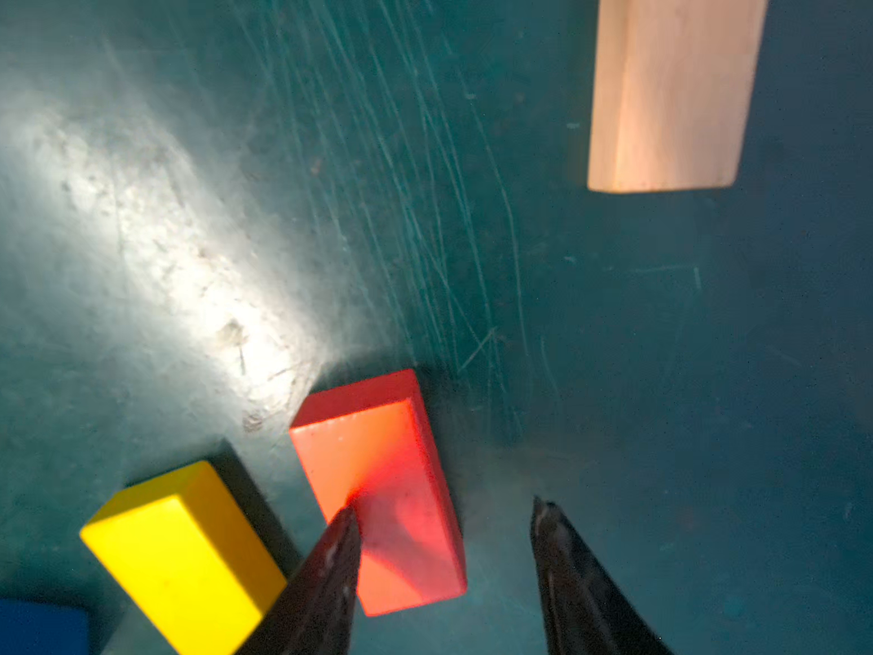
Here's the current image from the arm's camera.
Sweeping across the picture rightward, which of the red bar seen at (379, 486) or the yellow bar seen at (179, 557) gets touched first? the yellow bar
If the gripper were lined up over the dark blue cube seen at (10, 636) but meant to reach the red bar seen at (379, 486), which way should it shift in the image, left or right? right
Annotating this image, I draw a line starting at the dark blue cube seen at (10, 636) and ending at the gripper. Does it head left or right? right
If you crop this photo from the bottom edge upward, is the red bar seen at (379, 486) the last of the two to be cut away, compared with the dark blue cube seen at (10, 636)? yes
